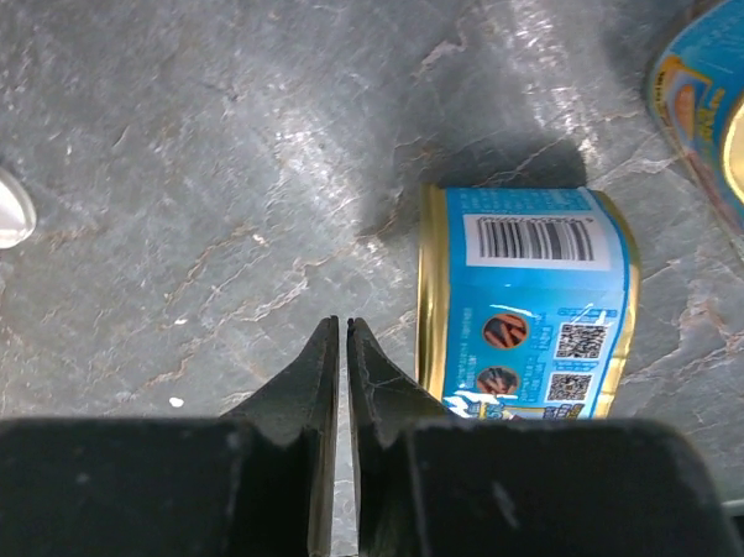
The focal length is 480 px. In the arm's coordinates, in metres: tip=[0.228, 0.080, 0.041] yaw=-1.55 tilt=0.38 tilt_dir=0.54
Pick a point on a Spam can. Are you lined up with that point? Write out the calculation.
Spam can: pixel (696, 82)
Spot straight below the gripper: (361, 278)
Gap right in the picture ~ 0.076 m
Gap up in the picture ~ 0.075 m
Picture right, in the arm's axes = (cos(yaw), sin(yaw)) = (cos(-1.55), sin(-1.55)) = (0.021, -1.000)
Picture up, in the arm's axes = (-sin(yaw), cos(yaw)) = (1.000, 0.021)
Move = gap right * picture right + gap up * picture up = 0.076 * (0.021, -1.000) + 0.075 * (1.000, 0.021) = (0.077, -0.074) m
Goal = tip + move = (0.228, 0.080) + (0.077, -0.074) = (0.305, 0.006) m
Distance to move = sqrt(0.077**2 + (-0.074)**2) = 0.107 m
Lined up (within 0.02 m)? 0.107 >= 0.02, so no
